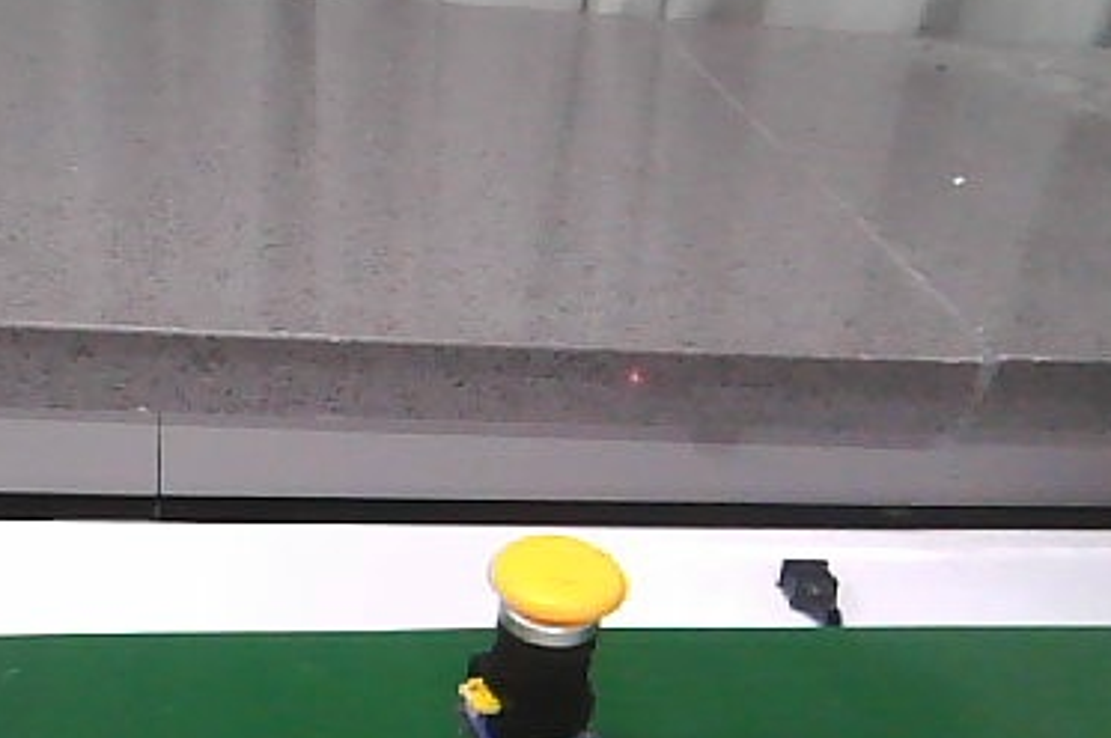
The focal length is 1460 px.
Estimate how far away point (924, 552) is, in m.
0.69
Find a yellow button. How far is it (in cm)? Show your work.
Position in the image: (561, 581)
Endpoints: (492, 581), (626, 581)
Size in pixels = 626 − 492 = 134 px
Actual size ≈ 3.7 cm
Depth = focal length × actual size / size in pixels = 1460 × 3.7 / 134 = 40.3 cm
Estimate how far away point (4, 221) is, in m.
0.69
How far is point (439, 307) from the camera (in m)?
0.65
